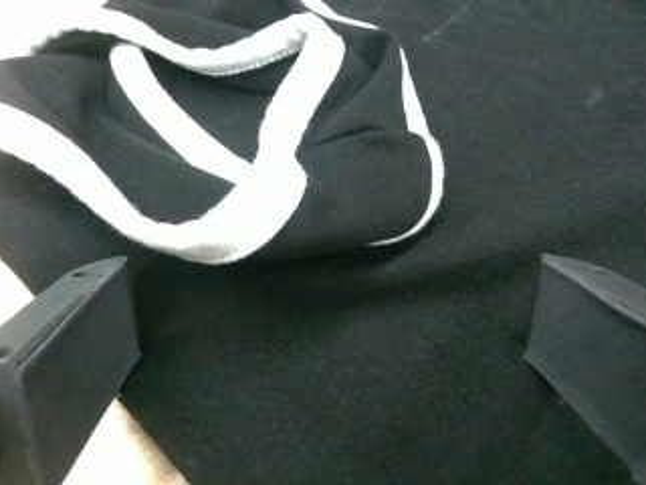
Query: What's the front-to-back distance from the spot at column 564, row 267 to the spot at column 620, row 186, relative to the camera? A rough figure will do.
Result: Around 2 cm.
Query: I'd like the distance from the camera to the spot at column 87, row 184. A rough figure will do.
Result: Around 8 cm.
Query: What depth would a depth sensor at the camera report for the spot at column 45, row 302? A rough figure will do.
Result: Around 7 cm.
Query: How far would I have to move to get from the spot at column 45, row 302 to the spot at column 548, row 441 in a straight line? A rough figure will do.
Result: Around 9 cm.
